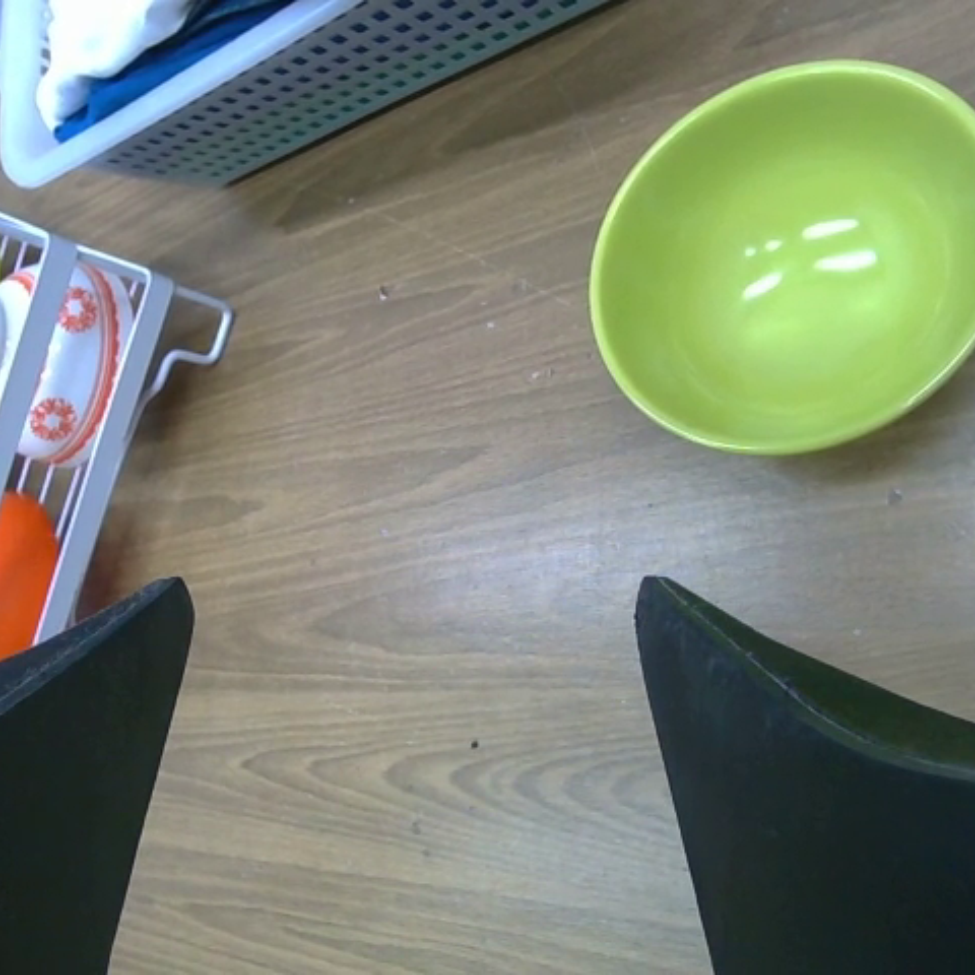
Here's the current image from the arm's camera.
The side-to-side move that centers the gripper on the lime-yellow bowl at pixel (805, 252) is 121 mm right.
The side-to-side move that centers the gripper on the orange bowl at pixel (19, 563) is 213 mm left.
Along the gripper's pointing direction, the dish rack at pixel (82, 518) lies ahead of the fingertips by 174 mm.
